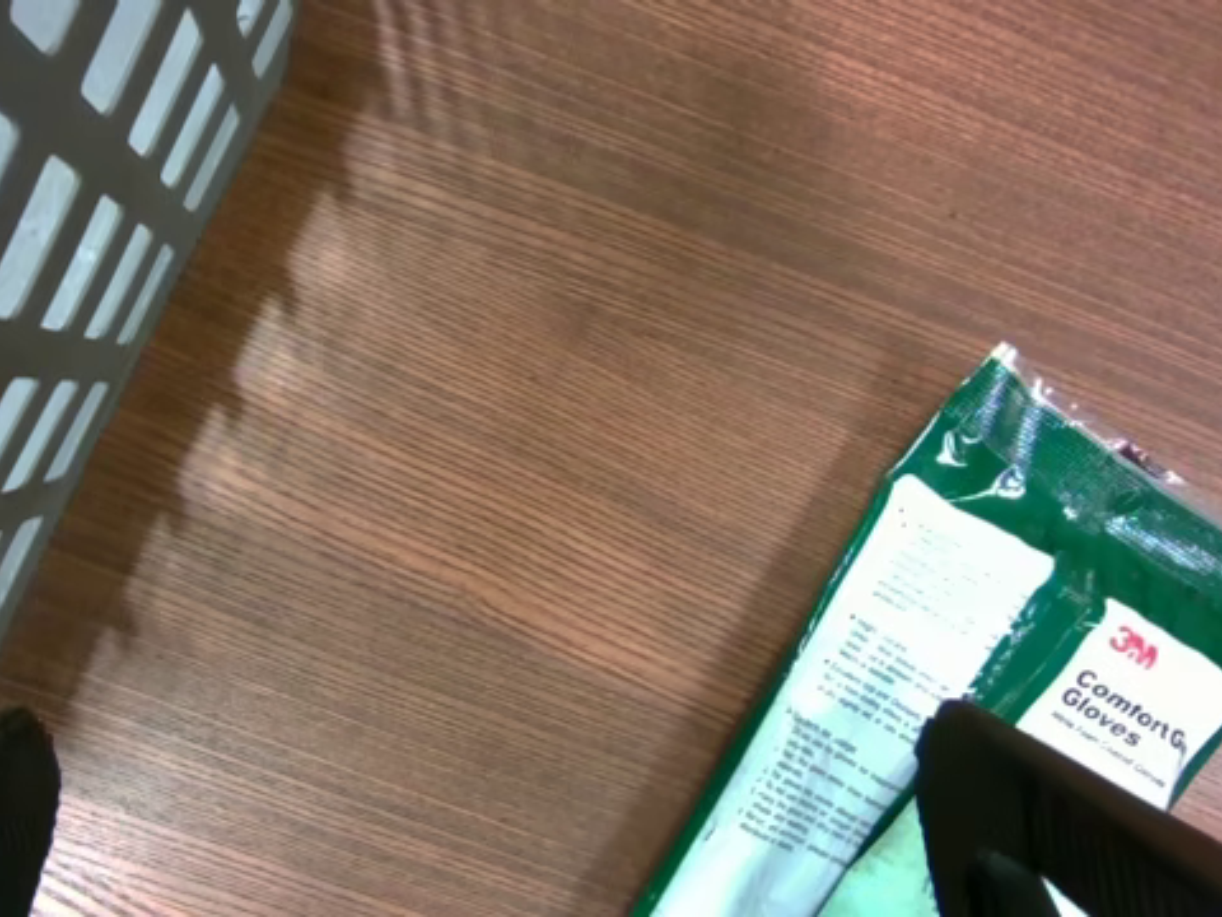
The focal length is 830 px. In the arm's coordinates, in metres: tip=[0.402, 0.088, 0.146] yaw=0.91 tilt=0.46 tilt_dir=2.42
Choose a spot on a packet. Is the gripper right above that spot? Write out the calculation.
Packet: at (1042, 594)
Going straight down, the gripper lands at: (472, 574)
Error right in the image ≈ 0.171 m
Error up in the image ≈ -0.003 m
Image right, in the arm's axes = (cos(yaw), sin(yaw)) = (cos(0.91), sin(0.91)) = (0.614, 0.790)
Image up, in the arm's axes = (-sin(yaw), cos(yaw)) = (-0.790, 0.614)
Move = error right × image right + error up × image up = 0.171 × (0.614, 0.790) + (-0.003) × (-0.790, 0.614) = (0.107, 0.133) m
New position = tip + move = (0.402, 0.088) + (0.107, 0.133) = (0.509, 0.221) m
Distance to move = √(0.107² + 0.133²) = 0.171 m
Lined up (within 0.02 m)? 0.171 ≥ 0.02, so no
